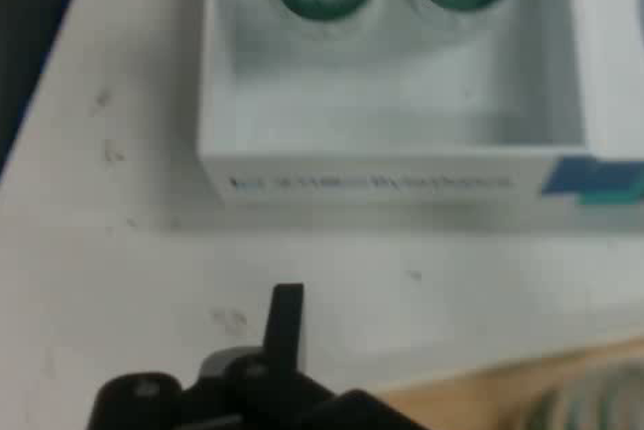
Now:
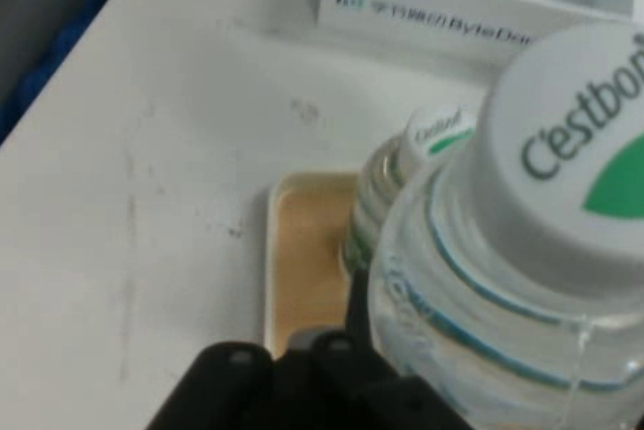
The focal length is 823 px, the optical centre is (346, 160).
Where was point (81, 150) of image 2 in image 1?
out of view
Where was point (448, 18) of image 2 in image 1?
[367, 179]
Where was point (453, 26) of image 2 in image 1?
[378, 184]
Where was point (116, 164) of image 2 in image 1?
out of view
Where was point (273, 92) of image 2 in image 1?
[187, 303]
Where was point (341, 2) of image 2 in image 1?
[238, 185]
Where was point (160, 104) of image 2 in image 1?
[58, 354]
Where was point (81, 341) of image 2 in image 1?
out of view
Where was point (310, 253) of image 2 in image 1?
out of view
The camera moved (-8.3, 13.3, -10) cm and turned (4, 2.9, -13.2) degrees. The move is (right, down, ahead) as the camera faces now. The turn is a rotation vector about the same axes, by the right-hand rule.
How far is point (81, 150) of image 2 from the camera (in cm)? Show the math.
Same point in image 1: out of view, so can't triangulate
Estimated depth ≈ 52.1 cm
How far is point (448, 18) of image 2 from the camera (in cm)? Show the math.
Same point in image 1: (367, 179)
Lens distortion: small
Corrected for the turn = (367, 179) rotated by (-4, -2.9, 13.2) degrees = (314, 236)
Disparity in y = 236 − 18 = 218 px
Pixels from centre = 236 − 160 = 76 px
Depth = (focal length × move down − pixels from centre × move ahead) ÷ disparity = (823 × 13.3 − 76 × (-10)) ÷ 218 = (10945.9 − (-760)) ÷ 218 = 11705.9 ÷ 218 = 53.7 cm
